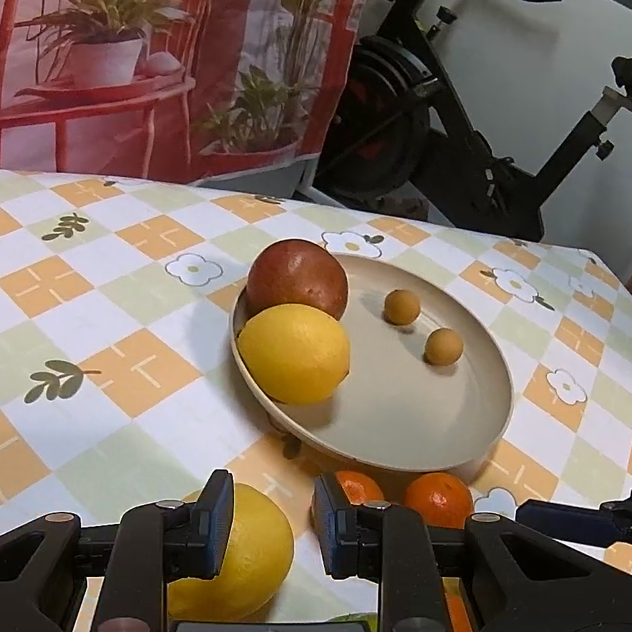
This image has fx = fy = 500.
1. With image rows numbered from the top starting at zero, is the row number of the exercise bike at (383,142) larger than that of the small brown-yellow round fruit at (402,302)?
no
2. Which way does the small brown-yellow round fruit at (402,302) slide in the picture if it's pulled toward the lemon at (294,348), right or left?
left
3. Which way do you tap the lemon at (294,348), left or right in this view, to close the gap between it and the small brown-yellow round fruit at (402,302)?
right
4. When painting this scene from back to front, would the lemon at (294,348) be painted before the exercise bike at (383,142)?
no
